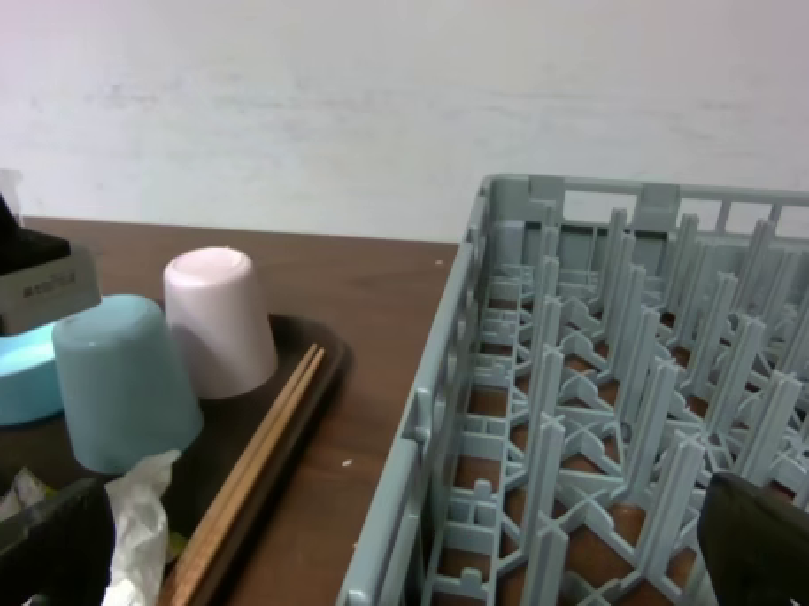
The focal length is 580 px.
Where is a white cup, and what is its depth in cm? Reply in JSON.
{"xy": [215, 300], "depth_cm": 35.7}
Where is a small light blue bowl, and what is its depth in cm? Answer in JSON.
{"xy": [22, 380], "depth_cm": 33.7}
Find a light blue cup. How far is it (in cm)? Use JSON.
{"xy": [133, 415], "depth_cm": 31.3}
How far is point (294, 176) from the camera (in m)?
0.62
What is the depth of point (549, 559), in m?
0.19
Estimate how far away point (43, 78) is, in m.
0.61
